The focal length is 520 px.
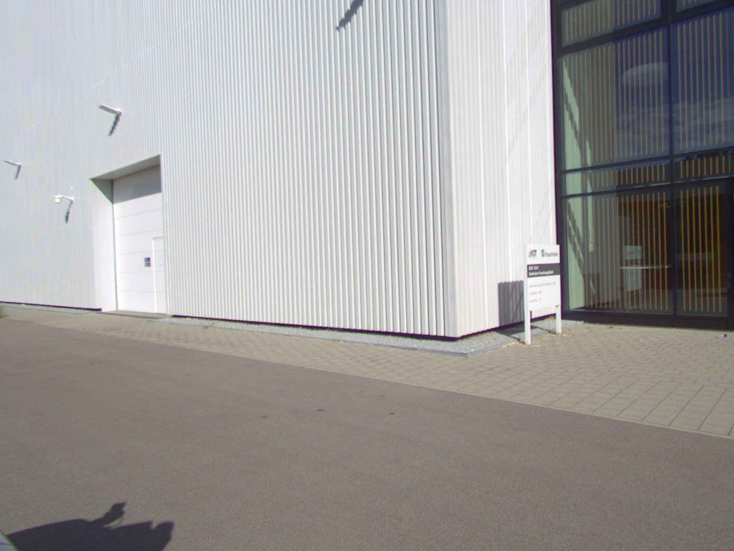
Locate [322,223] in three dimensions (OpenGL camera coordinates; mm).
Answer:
(-827, 951, -9713)

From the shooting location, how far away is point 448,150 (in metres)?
7.72

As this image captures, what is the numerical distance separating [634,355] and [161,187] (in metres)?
13.5

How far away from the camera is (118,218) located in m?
17.7

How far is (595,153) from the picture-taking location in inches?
480

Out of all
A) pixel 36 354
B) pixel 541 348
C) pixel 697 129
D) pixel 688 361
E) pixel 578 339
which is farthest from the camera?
pixel 36 354

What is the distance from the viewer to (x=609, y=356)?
21.9 ft

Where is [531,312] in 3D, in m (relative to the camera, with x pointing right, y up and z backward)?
(3.08, -0.67, -9.53)

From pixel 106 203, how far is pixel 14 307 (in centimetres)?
941

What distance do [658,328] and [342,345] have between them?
18.3ft

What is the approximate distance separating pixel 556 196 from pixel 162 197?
10.0m

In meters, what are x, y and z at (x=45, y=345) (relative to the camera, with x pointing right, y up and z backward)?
(-6.47, -1.36, -10.67)

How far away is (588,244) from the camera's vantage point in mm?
10087

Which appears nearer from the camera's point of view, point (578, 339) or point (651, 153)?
point (578, 339)

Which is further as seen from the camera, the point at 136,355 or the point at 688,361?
the point at 136,355

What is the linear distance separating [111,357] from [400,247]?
5104 millimetres

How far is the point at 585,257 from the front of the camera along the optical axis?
33.5ft

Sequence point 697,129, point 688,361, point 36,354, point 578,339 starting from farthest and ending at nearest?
point 36,354, point 697,129, point 578,339, point 688,361

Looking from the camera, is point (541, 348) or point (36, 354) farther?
point (36, 354)

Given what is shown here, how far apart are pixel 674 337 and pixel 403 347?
4.22 metres

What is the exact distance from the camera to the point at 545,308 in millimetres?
8044

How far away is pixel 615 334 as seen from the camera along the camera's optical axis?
335 inches

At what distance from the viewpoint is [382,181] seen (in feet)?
28.4
